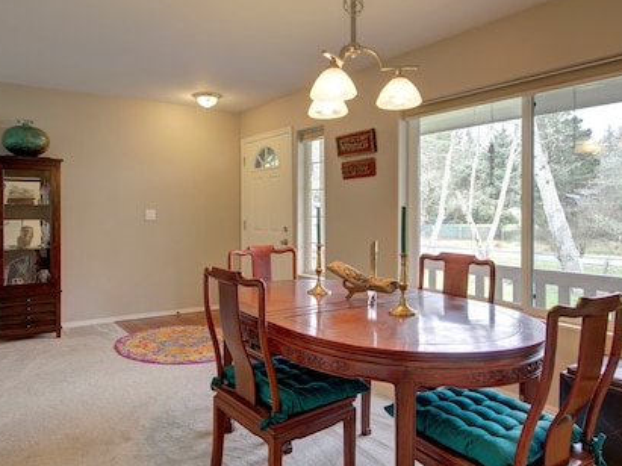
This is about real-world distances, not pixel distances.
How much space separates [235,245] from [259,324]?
4.05 metres

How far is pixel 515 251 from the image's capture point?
3.31 meters

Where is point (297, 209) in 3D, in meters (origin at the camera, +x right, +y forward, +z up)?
(-0.17, 4.90, 0.25)

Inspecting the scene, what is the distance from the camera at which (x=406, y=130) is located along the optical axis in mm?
3868

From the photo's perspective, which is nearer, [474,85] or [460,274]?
[460,274]

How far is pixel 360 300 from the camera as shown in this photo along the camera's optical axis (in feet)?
7.74

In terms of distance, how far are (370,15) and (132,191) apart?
312 centimetres

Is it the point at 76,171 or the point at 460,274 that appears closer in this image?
the point at 460,274

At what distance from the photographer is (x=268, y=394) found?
1.81 metres

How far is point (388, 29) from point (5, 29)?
8.69 ft

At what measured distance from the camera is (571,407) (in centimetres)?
150

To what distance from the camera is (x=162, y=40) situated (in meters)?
3.20

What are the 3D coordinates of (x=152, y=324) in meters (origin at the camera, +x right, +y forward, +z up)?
(-1.71, 4.65, -0.98)

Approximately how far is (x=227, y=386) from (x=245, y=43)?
2498 mm

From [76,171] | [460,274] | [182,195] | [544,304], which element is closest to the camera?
[460,274]

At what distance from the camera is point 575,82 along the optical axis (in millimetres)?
2923

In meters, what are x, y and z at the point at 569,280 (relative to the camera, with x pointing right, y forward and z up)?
(1.55, 3.06, -0.29)

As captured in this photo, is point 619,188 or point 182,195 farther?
point 182,195

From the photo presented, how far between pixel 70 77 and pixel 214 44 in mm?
1613

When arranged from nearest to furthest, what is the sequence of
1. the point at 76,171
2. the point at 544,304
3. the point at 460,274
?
1. the point at 460,274
2. the point at 544,304
3. the point at 76,171

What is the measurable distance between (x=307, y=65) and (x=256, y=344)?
2799mm

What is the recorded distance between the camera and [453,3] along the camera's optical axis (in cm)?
292

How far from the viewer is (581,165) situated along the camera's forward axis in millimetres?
3001
